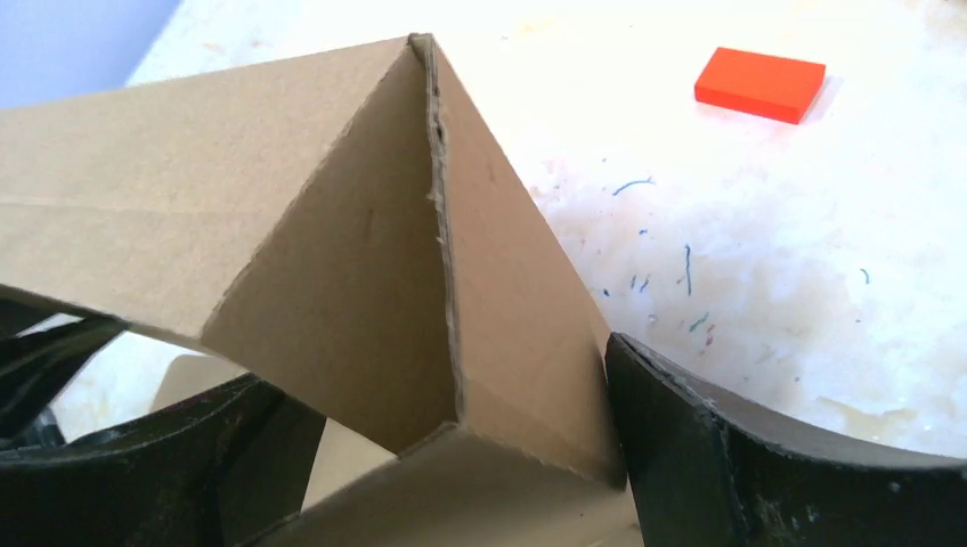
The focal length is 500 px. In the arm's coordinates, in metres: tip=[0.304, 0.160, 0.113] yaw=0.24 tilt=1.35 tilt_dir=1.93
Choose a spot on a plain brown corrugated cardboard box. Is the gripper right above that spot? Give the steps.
Plain brown corrugated cardboard box: at (222, 217)
Where the gripper would land: (470, 344)
Offset right in the image: about 0.007 m, after correcting for the viewing angle (in raw pixels, the point is left of the landing spot)
Offset up in the image: about -0.009 m, after correcting for the viewing angle (in raw pixels, the point is above the landing spot)
Image right, in the arm's axes = (cos(yaw), sin(yaw)) = (cos(0.24), sin(0.24)) = (0.971, 0.238)
Image up, in the arm's axes = (-sin(yaw), cos(yaw)) = (-0.238, 0.971)
Move = offset right * image right + offset up * image up = 0.007 * (0.971, 0.238) + (-0.009) * (-0.238, 0.971) = (0.009, -0.007) m
Goal = tip + move = (0.304, 0.160) + (0.009, -0.007) = (0.313, 0.153) m
Length of the move = sqrt(0.009^2 + (-0.007)^2) = 0.011 m
Lined up (within 0.02 m)? 0.011 < 0.02, so yes
